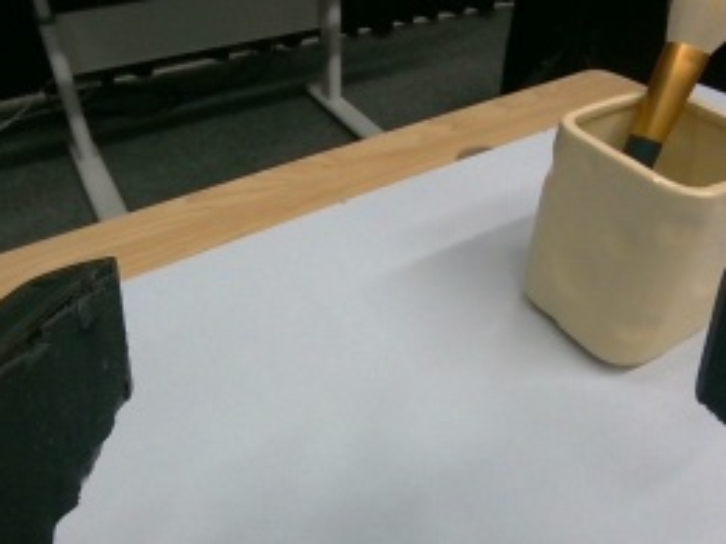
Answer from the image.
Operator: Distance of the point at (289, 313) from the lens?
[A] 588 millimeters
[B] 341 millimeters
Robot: [B]
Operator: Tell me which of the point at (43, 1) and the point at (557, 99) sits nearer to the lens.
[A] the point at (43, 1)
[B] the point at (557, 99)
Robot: [B]
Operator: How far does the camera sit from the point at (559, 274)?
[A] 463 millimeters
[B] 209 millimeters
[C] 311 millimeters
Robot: [C]
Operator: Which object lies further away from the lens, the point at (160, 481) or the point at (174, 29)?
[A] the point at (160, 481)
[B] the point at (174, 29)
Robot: [B]
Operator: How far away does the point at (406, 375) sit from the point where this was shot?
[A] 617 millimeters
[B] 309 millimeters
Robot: [B]
